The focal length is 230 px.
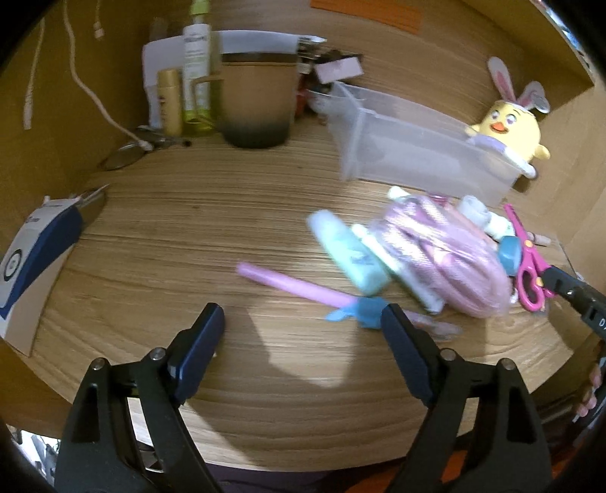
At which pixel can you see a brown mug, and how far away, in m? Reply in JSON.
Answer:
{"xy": [257, 102], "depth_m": 0.210}

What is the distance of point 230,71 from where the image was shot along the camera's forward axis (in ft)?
0.597

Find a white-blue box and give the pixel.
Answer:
(34,258)

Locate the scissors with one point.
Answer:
(526,261)

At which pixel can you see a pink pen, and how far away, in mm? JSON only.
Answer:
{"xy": [291, 286], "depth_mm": 133}

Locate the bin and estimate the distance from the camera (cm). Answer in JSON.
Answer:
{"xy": [416, 148], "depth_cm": 19.7}

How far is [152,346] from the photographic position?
0.102 metres

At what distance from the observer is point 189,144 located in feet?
0.824

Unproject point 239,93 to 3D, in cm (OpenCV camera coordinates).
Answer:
(-6.6, -15.8, 19.9)

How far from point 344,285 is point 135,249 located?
6.10 inches

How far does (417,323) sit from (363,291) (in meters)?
0.040

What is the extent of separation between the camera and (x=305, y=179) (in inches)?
8.75

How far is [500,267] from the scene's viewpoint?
0.418 ft

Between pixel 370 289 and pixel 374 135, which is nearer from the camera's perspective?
pixel 370 289

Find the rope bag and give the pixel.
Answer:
[439, 258]

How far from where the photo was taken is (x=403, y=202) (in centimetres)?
15.7

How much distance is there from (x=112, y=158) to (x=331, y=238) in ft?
1.014

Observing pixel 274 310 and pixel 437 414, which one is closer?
pixel 437 414

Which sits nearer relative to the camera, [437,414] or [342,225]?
[437,414]

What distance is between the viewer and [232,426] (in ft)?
0.272

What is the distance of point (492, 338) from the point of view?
12.3cm

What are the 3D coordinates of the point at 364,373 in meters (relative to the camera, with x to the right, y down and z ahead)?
(0.033, 0.069, 0.109)

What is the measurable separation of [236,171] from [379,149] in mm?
142
